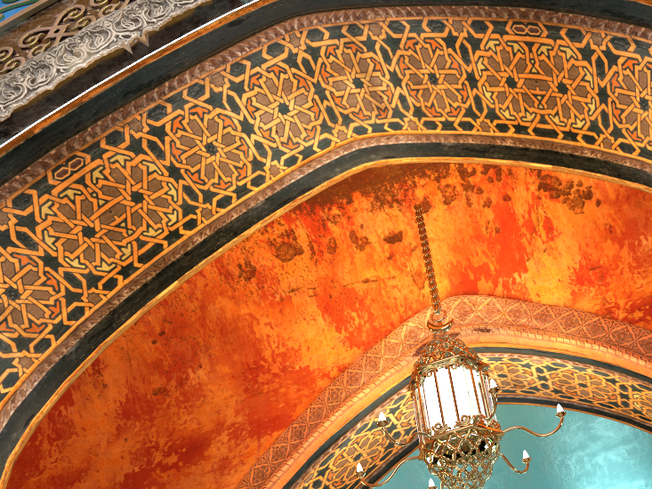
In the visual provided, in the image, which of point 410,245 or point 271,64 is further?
point 410,245

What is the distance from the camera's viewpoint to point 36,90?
11.2ft

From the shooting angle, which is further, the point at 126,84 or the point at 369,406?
the point at 369,406

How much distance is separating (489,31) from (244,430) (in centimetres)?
384

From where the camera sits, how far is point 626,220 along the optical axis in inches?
218

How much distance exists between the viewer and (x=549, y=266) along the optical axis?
18.6 ft

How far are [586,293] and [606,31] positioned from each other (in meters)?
3.04

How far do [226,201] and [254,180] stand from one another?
6.8 inches

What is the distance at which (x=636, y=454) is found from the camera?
8.12 meters

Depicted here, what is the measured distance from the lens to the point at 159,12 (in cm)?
346

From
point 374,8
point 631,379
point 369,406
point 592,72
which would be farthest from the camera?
point 369,406

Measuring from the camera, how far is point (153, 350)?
641 cm

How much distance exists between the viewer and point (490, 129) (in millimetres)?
3783

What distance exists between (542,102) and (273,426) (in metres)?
3.50

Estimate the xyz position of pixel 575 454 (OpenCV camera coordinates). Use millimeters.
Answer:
(2725, 2319, 7882)

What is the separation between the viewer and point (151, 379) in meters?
6.41

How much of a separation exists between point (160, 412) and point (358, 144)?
10.4 ft

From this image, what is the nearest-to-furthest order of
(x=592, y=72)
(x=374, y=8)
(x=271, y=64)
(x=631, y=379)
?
(x=592, y=72) → (x=374, y=8) → (x=271, y=64) → (x=631, y=379)

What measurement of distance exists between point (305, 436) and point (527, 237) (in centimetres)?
222

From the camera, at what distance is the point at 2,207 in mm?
3542

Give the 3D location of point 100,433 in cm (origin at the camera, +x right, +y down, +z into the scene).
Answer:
(-165, 147, 646)

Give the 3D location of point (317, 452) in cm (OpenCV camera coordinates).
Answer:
(-3, 155, 580)

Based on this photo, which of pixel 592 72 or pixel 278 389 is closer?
pixel 592 72
